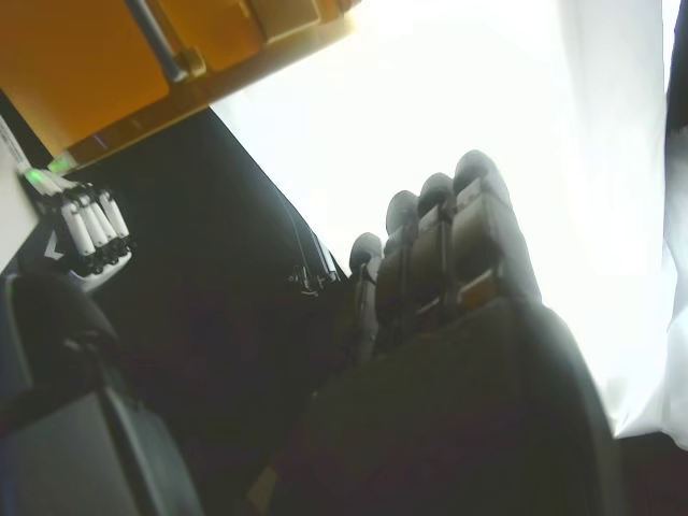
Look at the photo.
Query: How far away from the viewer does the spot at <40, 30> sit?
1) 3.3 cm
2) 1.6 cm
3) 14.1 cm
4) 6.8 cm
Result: 3
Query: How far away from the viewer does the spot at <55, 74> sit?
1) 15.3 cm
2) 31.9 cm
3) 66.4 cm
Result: 1
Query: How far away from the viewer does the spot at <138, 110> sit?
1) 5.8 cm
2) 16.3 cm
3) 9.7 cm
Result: 2
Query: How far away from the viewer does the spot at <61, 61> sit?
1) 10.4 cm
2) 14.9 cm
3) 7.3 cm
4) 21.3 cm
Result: 2
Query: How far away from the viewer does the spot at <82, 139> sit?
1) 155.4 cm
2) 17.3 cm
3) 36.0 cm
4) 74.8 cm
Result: 2
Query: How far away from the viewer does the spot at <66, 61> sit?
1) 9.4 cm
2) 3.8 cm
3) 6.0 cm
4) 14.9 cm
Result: 4
